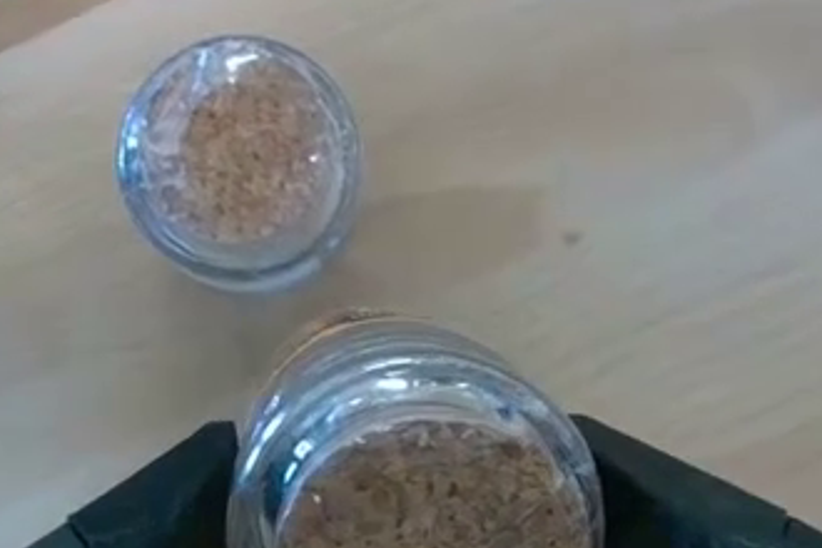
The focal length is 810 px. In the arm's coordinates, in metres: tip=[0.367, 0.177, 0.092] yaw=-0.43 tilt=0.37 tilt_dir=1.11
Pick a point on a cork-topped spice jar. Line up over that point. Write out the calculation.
Cork-topped spice jar: pixel (414, 504)
Spot straight below the gripper: (391, 453)
Error right in the image ≈ -0.002 m
Error up in the image ≈ 0.001 m
Image right, in the arm's axes = (cos(yaw), sin(yaw)) = (cos(-0.43), sin(-0.43)) = (0.909, -0.417)
Image up, in the arm's axes = (-sin(yaw), cos(yaw)) = (0.417, 0.909)
Move = error right · image right + error up · image up = -0.002 · (0.909, -0.417) + 0.001 · (0.417, 0.909) = (-0.001, 0.002) m
Target = tip + move = (0.367, 0.177) + (-0.001, 0.002) = (0.366, 0.179) m
Distance to move = √((-0.001)² + 0.002²) = 0.002 m
Lined up to begin with (within 0.02 m)? 0.002 < 0.02, so yes
